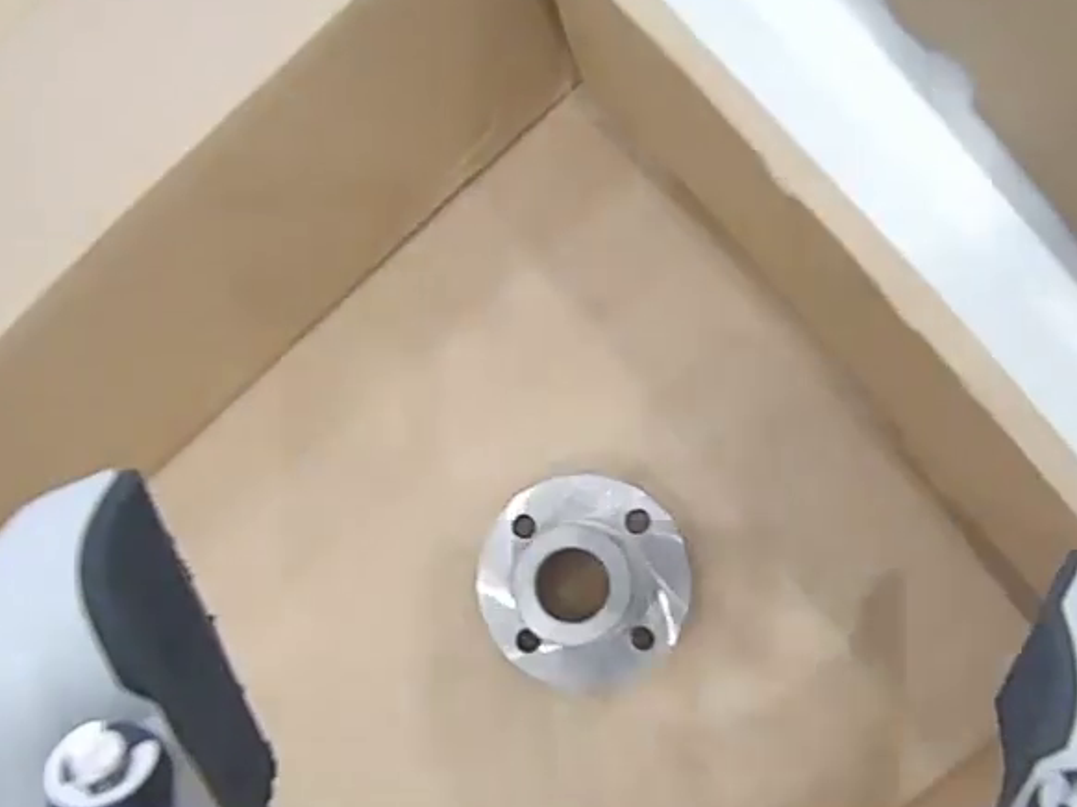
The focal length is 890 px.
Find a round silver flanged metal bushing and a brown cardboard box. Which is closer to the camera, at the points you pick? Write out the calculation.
Round silver flanged metal bushing: at (583, 583), depth ~ 22.9 cm
Brown cardboard box: at (237, 156), depth ~ 19.7 cm
Depths: 19.7 < 22.9
Closer to the camera: brown cardboard box
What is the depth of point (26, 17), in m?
0.321
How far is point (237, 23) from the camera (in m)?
0.207
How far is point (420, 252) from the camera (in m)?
0.247
